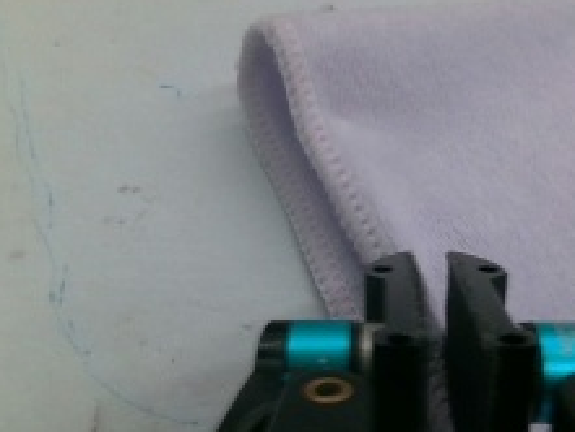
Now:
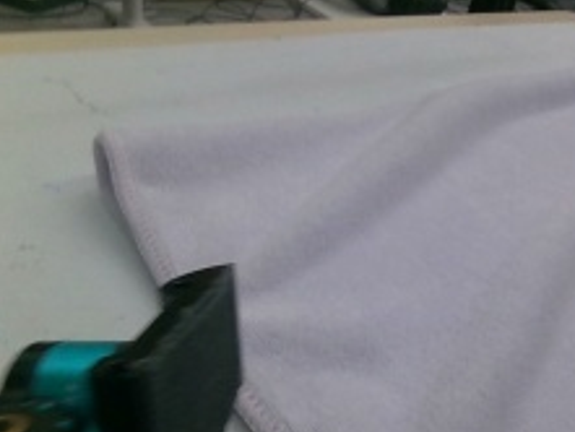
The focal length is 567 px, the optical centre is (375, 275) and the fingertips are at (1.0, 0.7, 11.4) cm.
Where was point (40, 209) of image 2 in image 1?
[153, 126]
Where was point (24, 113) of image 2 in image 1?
out of view
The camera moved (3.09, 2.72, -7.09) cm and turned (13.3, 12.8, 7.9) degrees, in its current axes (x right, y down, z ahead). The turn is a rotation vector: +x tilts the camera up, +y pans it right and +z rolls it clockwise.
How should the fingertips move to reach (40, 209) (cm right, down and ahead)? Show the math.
Match in image 1: (153, 126)
Lens distortion: small
Corrected for the turn = (153, 126) rotated by (-13.3, -12.8, -7.9) degrees = (-12, 295)
Shift in y = 295 - 209 = 86 px
Pixels from centre = 295 - 275 = 20 px
Depth = (focal length * move down - pixels from centre * move ahead) / shift = (567 * 2.72 - 20 * (-7.09)) / 86 = (1542.24 - (-141.8)) / 86 = 1684.04 / 86 = 19.6 cm
Right of the camera = (x - centre x) * depth / focal length = (40 - 375) * 19.6 / 567 = -11.6 cm
Down from the camera = (y - centre y) * depth / focal length = (209 - 275) * 19.6 / 567 = -2.3 cm
Offset = (right, down, depth) - fingertips = (-11.6, -2.3, 19.6) - (1.0, 0.7, 11.4) = (-12.6, -3.0, 8.2) cm
Would the fingertips close on that exact spot? no
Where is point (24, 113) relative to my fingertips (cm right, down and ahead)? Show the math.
Match in image 1: out of view, so can't triangulate
Depth ≈ 24.0 cm
Right of the camera ≈ -15.0 cm
Down from the camera ≈ -7.0 cm
Offset = (right, down, depth) - fingertips = (-15.0, -7.0, 24.0) - (1.0, 0.7, 11.4) = (-16.0, -7.7, 12.6) cm
Would the fingertips close on that exact spot? no
